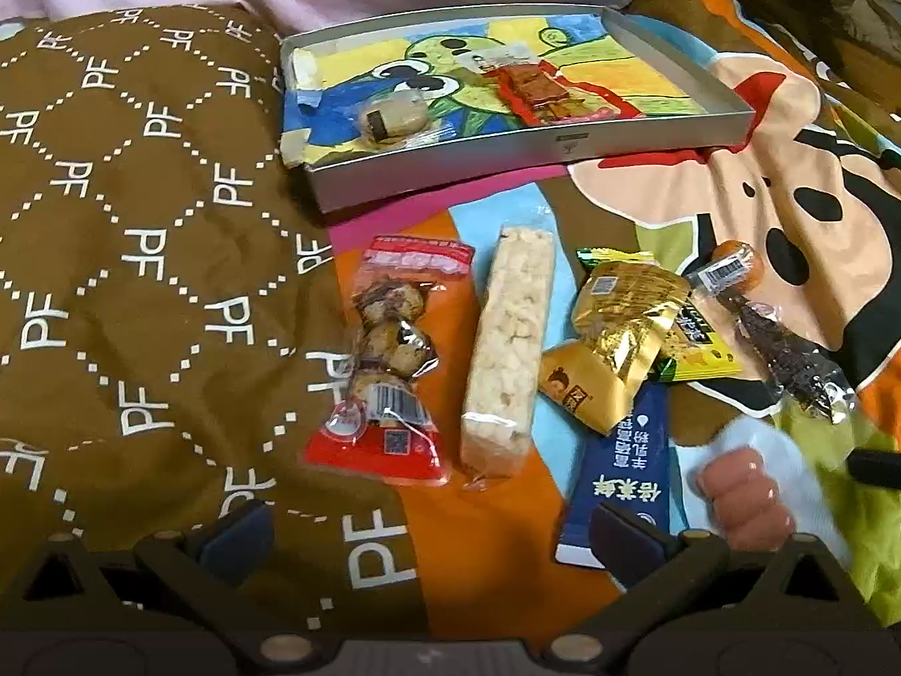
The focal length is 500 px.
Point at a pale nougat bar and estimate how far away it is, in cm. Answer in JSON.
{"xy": [503, 375], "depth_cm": 19.6}
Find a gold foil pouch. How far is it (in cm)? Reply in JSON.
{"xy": [629, 303], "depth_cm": 23.4}
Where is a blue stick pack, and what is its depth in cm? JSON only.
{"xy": [626, 465], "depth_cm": 19.2}
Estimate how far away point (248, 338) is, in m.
0.24
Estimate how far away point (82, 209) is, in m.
0.21
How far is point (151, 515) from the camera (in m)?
0.17
